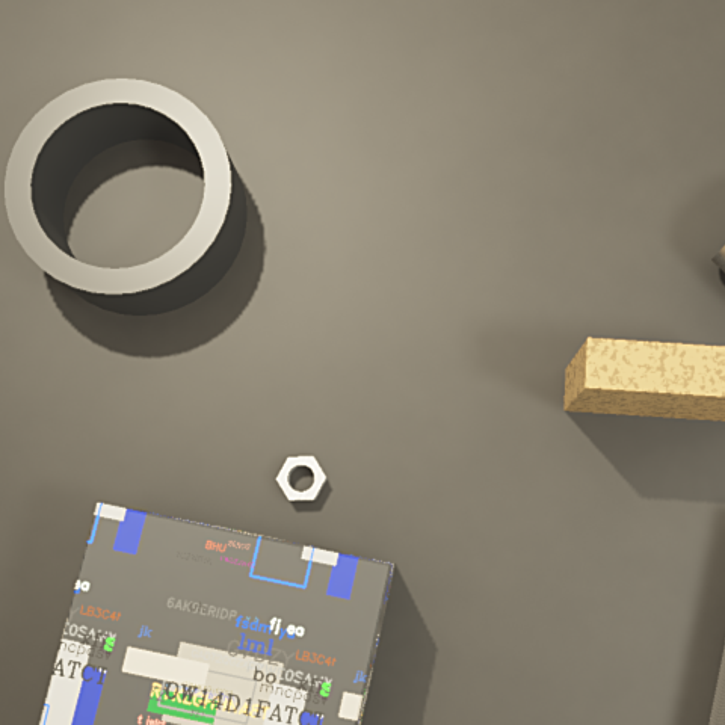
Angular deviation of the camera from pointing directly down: 10 deg
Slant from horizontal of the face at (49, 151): 89 deg
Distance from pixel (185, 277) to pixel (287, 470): 99 millimeters
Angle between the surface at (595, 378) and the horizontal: 0 deg
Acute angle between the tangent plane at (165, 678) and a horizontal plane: 0 deg
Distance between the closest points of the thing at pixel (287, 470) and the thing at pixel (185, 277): 89 millimeters
